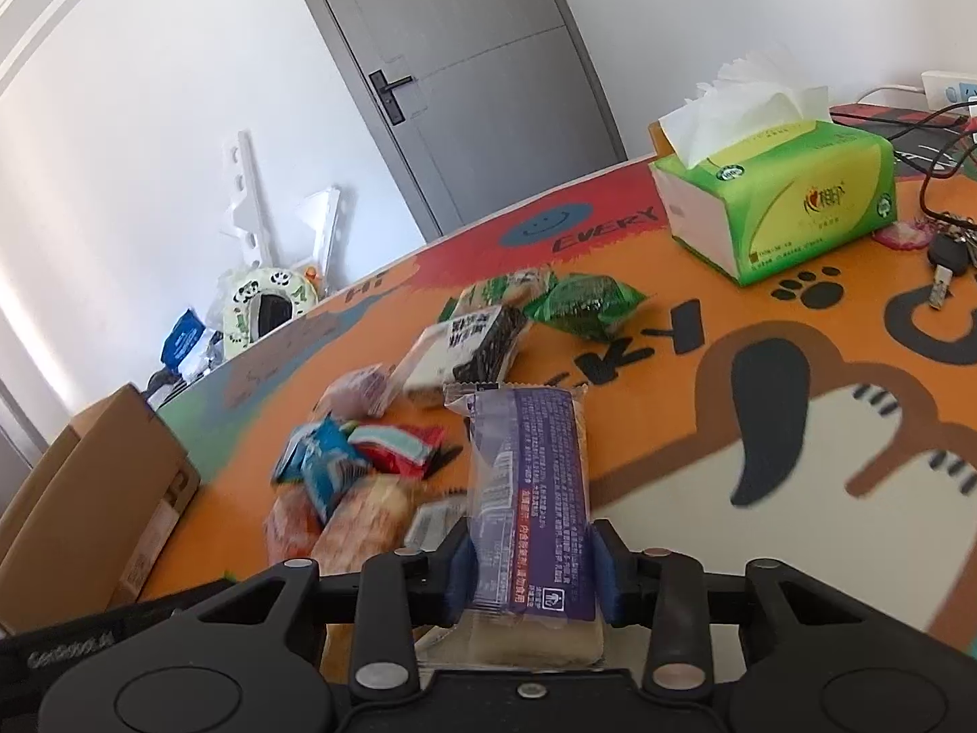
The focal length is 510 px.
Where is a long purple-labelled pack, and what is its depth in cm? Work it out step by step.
Pixel: (526, 487)
Endpoints: (470, 507), (587, 499)
Apparent size = sqrt((587 - 470)^2 + (507 - 499)^2) = 117 px
Real size: about 3.1 cm
Distance = focal length * real size / apparent size = 510 * 3.1 / 117 = 13.5 cm
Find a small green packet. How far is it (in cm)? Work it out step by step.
Pixel: (591, 306)
Endpoints: (575, 334), (595, 274)
Apparent size = sqrt((595 - 575)^2 + (334 - 274)^2) = 63 px
Real size: about 3.2 cm
Distance = focal length * real size / apparent size = 510 * 3.2 / 63 = 25.9 cm
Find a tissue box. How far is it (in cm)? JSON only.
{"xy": [793, 191], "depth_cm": 22.1}
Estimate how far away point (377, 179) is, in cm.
170.2
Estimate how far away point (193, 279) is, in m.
1.73
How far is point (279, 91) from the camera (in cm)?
142.3
